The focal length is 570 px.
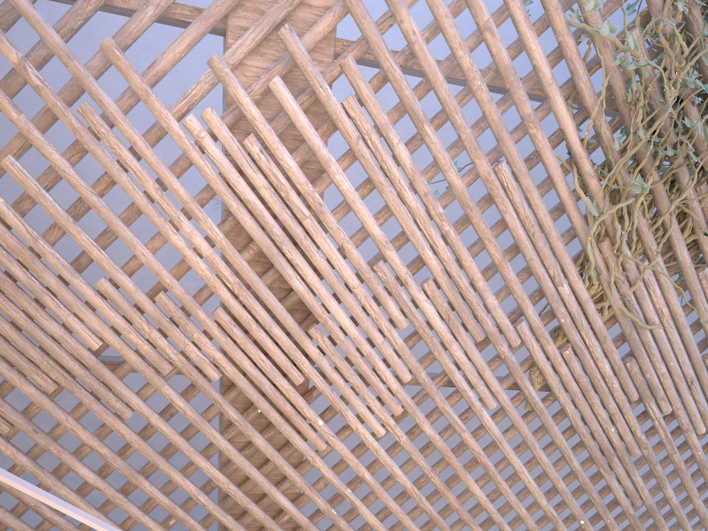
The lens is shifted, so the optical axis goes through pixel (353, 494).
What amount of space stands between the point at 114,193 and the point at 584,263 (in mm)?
2120

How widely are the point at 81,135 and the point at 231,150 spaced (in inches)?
12.3

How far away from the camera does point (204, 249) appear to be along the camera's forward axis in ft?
4.45

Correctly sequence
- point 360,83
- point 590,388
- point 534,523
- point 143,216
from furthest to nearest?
1. point 143,216
2. point 534,523
3. point 590,388
4. point 360,83

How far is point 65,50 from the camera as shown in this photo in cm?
114

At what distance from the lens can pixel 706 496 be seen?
12.5 feet

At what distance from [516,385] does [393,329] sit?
521 mm

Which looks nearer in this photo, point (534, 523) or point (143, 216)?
point (534, 523)

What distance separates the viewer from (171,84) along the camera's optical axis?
8.07 ft

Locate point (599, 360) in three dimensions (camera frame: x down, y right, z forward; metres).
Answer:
(-0.42, 0.76, 1.77)

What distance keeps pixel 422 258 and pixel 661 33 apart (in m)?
0.78

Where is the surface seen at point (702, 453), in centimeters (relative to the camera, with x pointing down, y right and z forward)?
(-15, 125, 205)

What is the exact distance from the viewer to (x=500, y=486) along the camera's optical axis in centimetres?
188

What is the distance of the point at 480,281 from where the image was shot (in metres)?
1.56

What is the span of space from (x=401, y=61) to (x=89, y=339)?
3.26ft

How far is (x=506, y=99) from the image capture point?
4.73ft

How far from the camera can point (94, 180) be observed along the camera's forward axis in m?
2.57

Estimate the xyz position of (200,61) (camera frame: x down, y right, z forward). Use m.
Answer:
(-1.85, -0.66, 2.44)

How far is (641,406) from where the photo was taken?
3.46 metres

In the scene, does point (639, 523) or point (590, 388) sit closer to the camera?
point (590, 388)

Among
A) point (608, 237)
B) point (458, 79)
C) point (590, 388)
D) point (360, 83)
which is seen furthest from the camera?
point (590, 388)

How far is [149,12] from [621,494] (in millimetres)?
1908

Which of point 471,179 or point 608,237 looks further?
point 608,237
